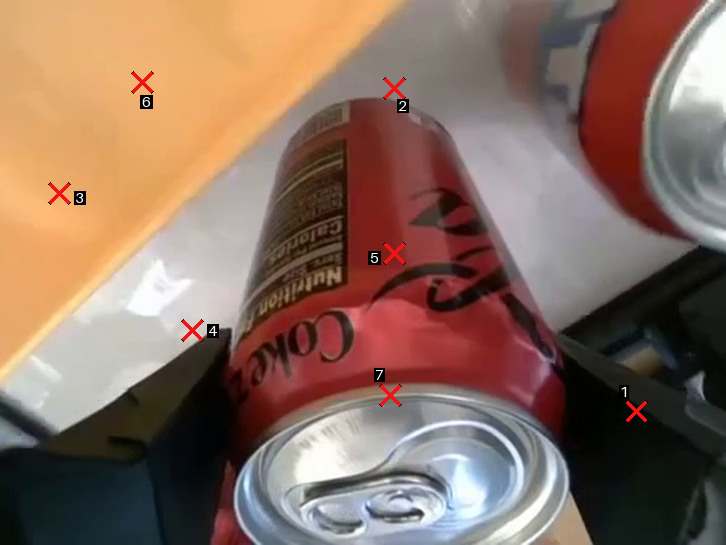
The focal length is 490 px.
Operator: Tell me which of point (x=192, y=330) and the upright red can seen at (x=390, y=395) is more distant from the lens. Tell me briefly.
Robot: Point (x=192, y=330) is the farther one.
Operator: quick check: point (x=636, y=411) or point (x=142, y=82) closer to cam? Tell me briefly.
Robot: The nearer one is point (x=636, y=411).
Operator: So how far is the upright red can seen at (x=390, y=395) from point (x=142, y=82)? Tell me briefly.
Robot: Roughly 20.3 cm.
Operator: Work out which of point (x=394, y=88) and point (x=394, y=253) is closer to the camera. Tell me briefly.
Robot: It looks like point (x=394, y=253) is nearer.
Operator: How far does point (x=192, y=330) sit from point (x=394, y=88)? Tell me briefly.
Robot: approx 17.1 cm
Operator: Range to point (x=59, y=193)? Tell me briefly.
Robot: Maybe 24.1 cm.
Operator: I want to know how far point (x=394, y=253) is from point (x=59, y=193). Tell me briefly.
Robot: 22.5 cm
